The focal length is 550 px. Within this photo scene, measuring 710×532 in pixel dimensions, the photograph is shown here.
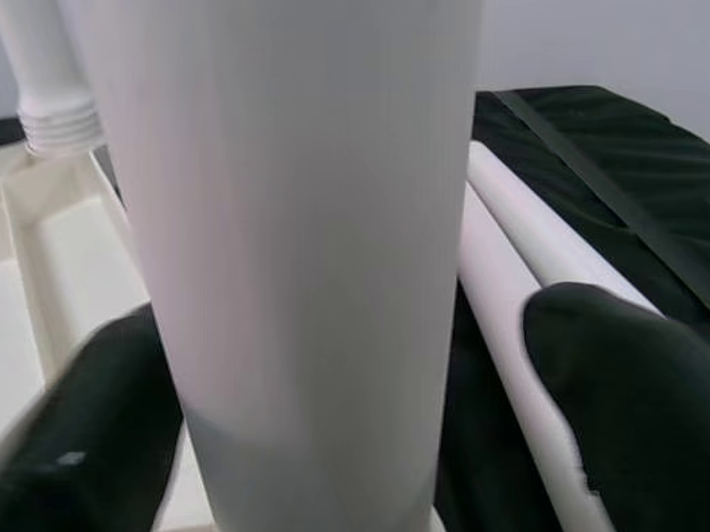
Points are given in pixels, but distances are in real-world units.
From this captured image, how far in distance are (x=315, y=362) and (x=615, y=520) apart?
0.145ft

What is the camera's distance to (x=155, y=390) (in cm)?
7.0

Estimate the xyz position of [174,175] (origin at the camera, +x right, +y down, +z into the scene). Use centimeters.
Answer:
(-1.9, -0.9, 5.5)

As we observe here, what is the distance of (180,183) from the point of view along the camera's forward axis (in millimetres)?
55

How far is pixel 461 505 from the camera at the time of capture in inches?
6.93

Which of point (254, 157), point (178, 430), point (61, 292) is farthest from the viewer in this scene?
point (61, 292)

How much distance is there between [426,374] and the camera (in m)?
0.071

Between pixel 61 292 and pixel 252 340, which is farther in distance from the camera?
pixel 61 292

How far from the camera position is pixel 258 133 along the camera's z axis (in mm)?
51

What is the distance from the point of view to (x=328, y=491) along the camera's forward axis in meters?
0.072

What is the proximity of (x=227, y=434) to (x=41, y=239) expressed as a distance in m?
0.274

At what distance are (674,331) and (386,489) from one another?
4.4cm

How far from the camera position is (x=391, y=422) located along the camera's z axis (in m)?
0.069

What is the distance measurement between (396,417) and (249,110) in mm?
42

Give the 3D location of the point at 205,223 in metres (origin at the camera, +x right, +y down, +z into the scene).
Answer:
(-0.016, -0.004, 0.056)

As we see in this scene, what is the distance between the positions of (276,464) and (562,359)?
0.044 m

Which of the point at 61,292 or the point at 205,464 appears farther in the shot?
the point at 61,292

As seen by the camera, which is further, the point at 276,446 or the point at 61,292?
the point at 61,292

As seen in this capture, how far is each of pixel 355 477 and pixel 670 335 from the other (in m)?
0.045

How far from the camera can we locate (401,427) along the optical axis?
0.234ft

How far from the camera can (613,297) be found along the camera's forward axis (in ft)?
0.294

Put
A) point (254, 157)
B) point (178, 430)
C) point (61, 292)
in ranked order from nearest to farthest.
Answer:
point (254, 157)
point (178, 430)
point (61, 292)

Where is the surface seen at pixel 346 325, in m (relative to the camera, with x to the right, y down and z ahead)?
(-0.001, 0.007, 0.060)
